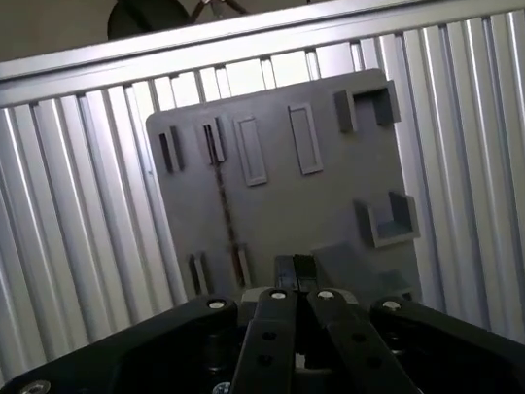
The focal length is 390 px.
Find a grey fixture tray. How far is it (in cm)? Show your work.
Location: (305, 153)
Edge pixels: (170, 227), (402, 182)
Size in the image = √((402 − 170)² + (227 − 182)²) = 236 px
Actual size ≈ 20.6 cm
Depth = focal length × actual size ÷ size in the image = 390 × 20.6 ÷ 236 = 34.0 cm
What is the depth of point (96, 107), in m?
0.324
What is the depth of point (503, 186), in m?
0.348
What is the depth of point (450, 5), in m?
0.335
